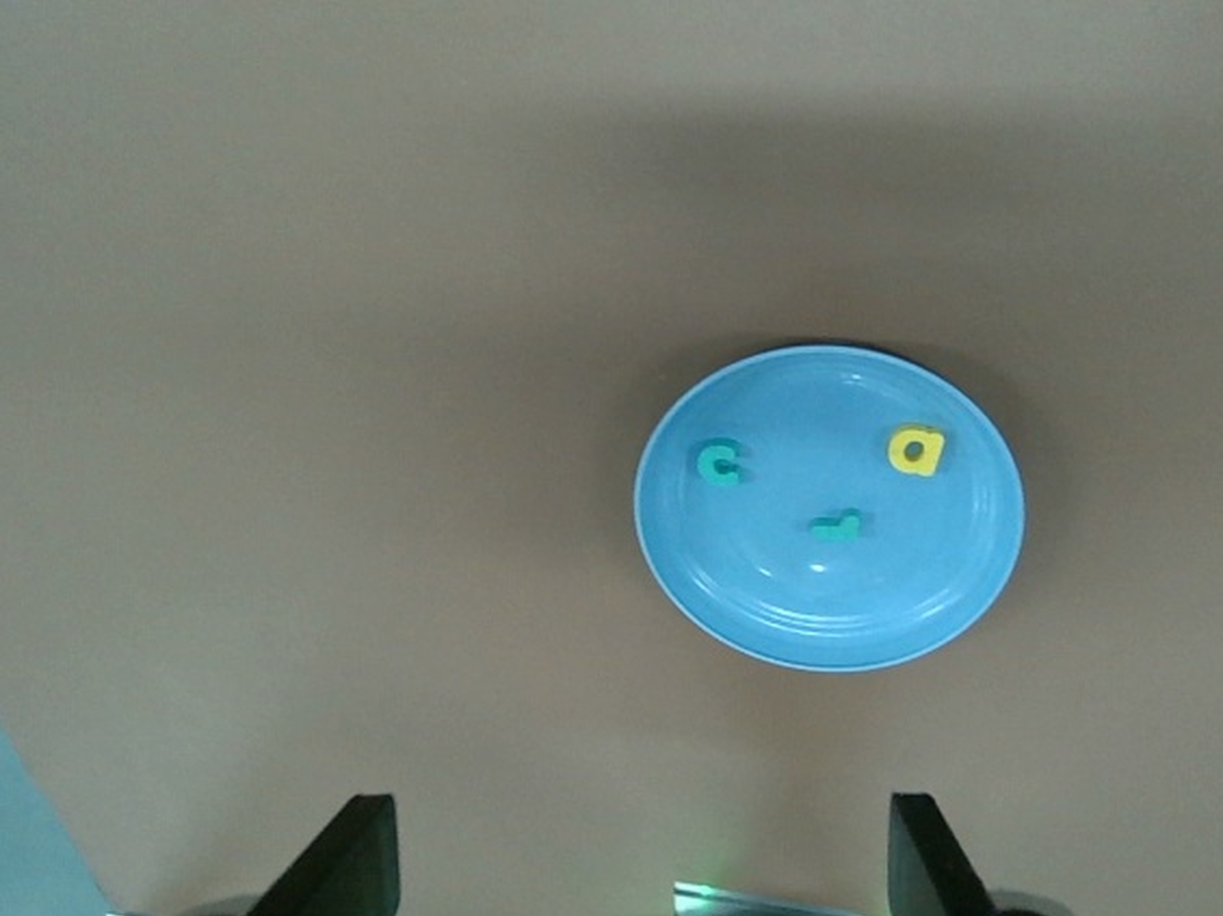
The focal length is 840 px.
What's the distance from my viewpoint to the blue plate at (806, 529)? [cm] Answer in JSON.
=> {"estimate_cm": 45.6}
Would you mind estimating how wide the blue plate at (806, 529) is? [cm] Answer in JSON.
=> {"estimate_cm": 19.5}
